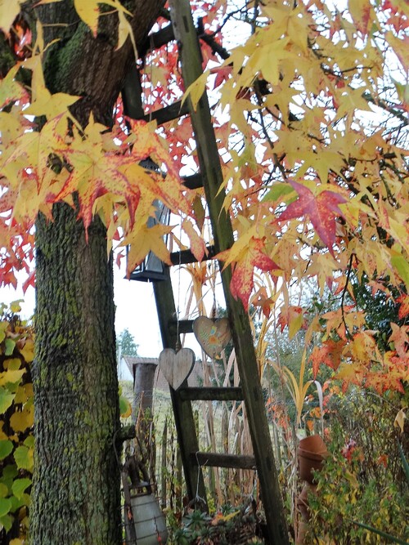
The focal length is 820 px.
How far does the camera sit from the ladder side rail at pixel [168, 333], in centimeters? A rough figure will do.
279 cm.
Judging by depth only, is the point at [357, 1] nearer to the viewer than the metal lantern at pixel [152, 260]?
Yep.
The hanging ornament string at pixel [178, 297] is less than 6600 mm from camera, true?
Yep.
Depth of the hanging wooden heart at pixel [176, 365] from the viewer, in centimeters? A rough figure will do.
266 cm.
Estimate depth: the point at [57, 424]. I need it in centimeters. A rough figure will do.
240 cm.
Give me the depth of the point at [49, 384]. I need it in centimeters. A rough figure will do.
243 cm.
